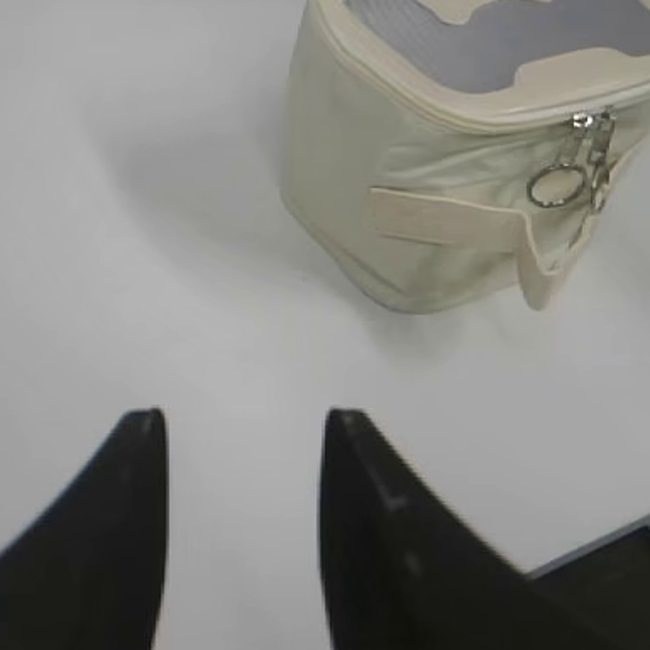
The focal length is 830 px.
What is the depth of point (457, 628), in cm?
6.8
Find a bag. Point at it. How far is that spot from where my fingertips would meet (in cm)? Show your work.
Where the fingertips would meet: pixel (244, 487), depth ~ 12.0 cm
Bag: pixel (479, 117), depth ~ 36.8 cm
Ahead = object depth - fingertip depth = 36.8 - 12.0 = 24.8 cm
Right of the fingertips ~ 10.9 cm
Down from the fingertips ~ -9.0 cm
Straight-line distance = sqrt(ahead**2 + right**2 + down**2) = sqrt(24.8**2 + 10.9**2 + (-9.0)**2) = 28.5 cm
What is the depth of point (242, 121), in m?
0.585
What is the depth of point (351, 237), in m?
0.462
